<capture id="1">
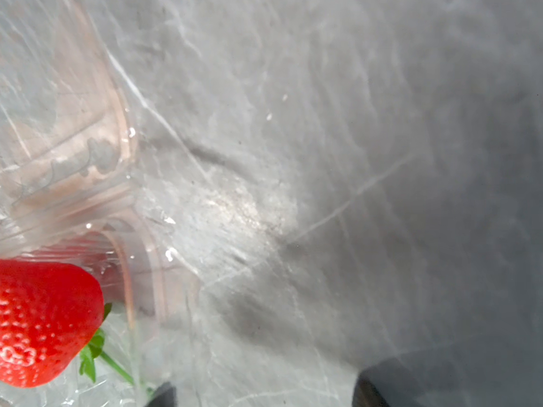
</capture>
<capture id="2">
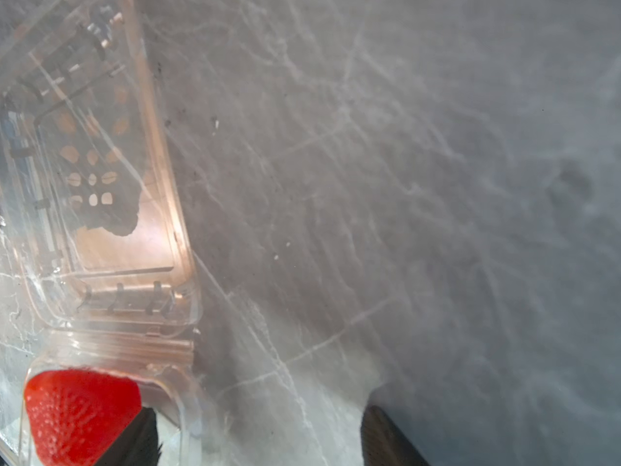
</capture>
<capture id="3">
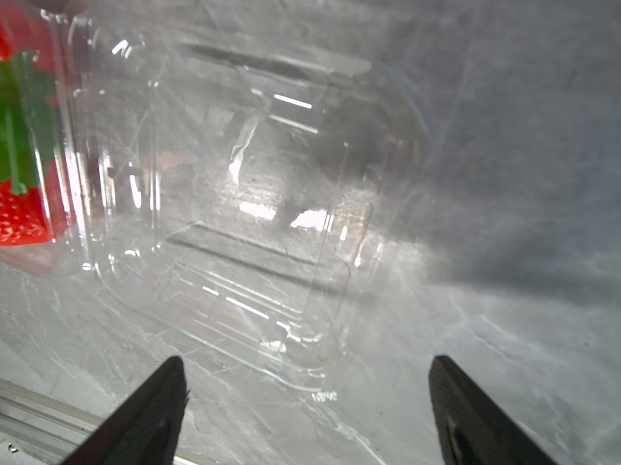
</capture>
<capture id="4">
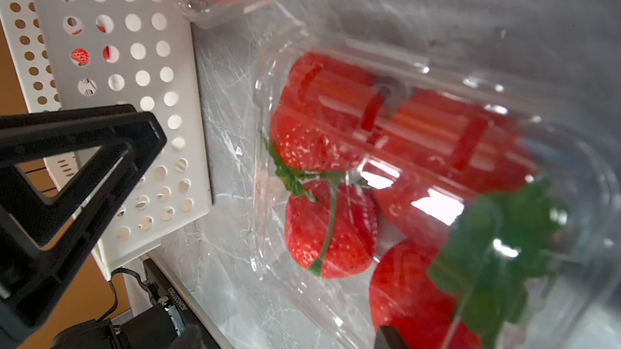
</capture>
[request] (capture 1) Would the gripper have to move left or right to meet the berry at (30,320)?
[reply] left
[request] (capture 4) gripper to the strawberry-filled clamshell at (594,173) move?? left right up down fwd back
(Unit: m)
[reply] right by 0.077m, up by 0.046m, forward by 0.012m
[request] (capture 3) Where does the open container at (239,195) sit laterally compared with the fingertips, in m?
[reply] left by 0.028m
